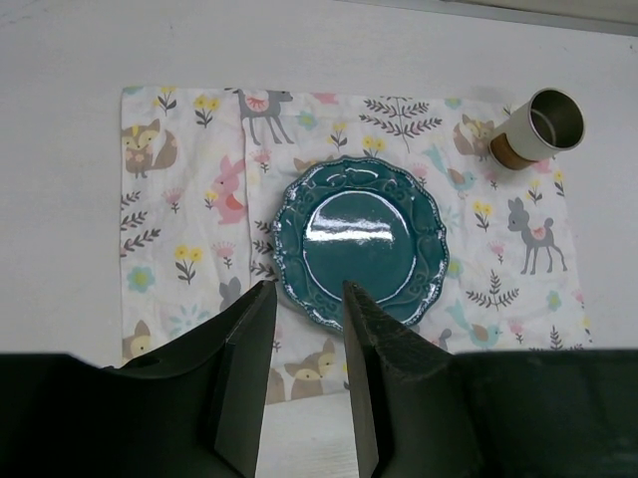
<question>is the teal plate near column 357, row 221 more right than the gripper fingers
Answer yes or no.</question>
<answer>Yes.</answer>
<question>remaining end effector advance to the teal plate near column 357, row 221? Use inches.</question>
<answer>Roughly 8.7 inches.</answer>
